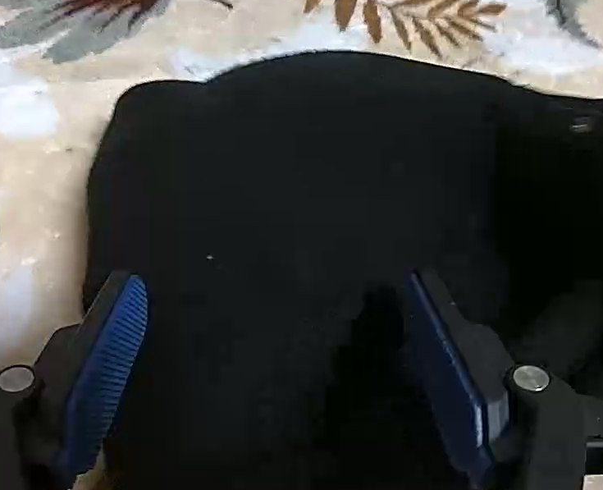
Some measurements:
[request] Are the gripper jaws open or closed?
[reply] Open
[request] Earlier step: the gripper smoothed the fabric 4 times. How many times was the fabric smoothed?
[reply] The fabric was smoothed 4 times.
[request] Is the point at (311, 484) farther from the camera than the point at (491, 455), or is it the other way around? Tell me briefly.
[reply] The point at (311, 484) is the farther one.
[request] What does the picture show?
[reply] An open gripper with blue finger pads is over a piece of black fabric lying on a pale surface with leaf designs.
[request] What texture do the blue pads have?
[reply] Fine parallel ridges
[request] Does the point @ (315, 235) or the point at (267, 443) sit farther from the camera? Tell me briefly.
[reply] The point @ (315, 235) is the more distant one.
